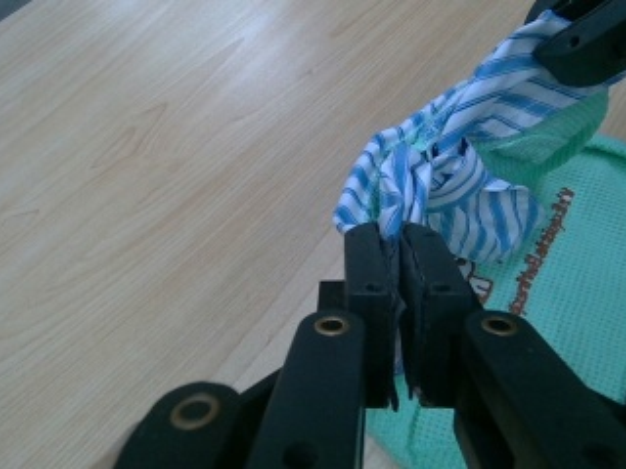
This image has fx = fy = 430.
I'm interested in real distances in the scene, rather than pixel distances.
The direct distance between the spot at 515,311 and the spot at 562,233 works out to 1.8 inches.
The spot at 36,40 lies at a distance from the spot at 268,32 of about 7.1 inches.
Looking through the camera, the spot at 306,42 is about 11.3 inches away.
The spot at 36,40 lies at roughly 13.1 inches from the camera.
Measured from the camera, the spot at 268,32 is 11.7 inches away.
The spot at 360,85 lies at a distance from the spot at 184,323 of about 6.7 inches.
